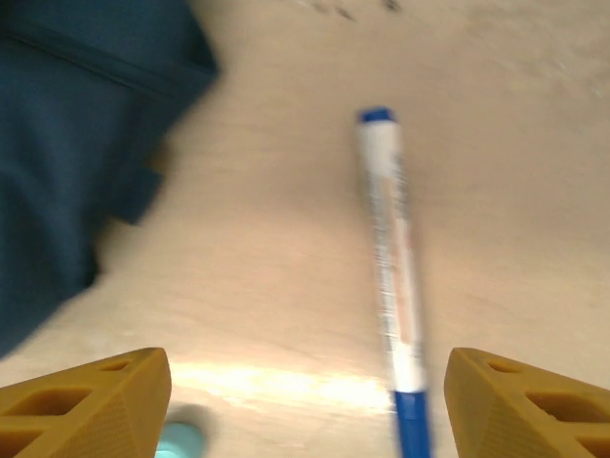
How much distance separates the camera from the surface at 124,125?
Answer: 4.8 inches
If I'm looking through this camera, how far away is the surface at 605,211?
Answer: 5.2 inches
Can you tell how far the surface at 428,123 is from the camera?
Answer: 5.5 inches
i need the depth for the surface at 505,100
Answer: 5.3 inches
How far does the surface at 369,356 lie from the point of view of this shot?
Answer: 6.1 inches
